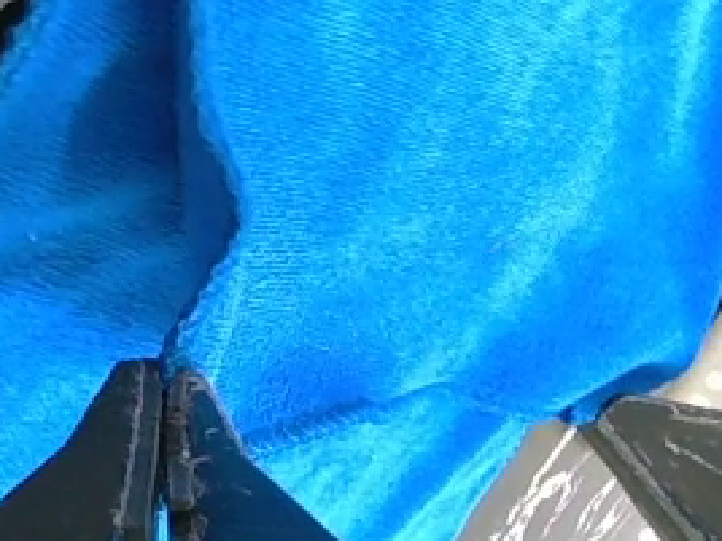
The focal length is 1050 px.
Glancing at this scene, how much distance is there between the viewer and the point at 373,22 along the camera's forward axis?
18.2 cm

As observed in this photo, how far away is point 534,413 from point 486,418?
20 mm

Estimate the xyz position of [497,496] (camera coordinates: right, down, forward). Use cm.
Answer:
(5.0, 8.6, 41.2)

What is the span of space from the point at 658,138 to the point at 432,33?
10.5 centimetres

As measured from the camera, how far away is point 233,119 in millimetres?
168

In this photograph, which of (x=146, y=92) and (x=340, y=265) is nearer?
(x=146, y=92)

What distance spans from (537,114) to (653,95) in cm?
4.5

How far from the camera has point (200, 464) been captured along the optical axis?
4.03 inches

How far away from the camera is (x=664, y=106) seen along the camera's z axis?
10.72 inches

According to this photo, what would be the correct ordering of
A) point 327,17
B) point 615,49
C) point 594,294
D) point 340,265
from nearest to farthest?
point 327,17 < point 340,265 < point 615,49 < point 594,294

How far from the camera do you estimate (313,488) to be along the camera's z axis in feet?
0.893

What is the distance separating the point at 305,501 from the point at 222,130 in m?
0.134

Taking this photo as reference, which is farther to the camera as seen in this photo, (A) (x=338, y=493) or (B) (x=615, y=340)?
(B) (x=615, y=340)

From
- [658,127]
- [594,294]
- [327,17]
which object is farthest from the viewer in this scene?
[594,294]

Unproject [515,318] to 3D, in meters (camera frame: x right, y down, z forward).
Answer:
(0.038, 0.012, 0.279)

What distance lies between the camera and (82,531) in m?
0.083

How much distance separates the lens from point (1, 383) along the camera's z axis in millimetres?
164

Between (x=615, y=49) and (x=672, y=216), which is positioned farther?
(x=672, y=216)

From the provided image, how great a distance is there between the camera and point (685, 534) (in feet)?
1.095

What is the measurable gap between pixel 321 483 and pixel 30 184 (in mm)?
147

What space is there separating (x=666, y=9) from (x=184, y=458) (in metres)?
0.184

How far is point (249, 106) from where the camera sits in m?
0.169

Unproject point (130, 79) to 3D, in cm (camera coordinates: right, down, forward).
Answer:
(-3.4, -2.8, 15.2)
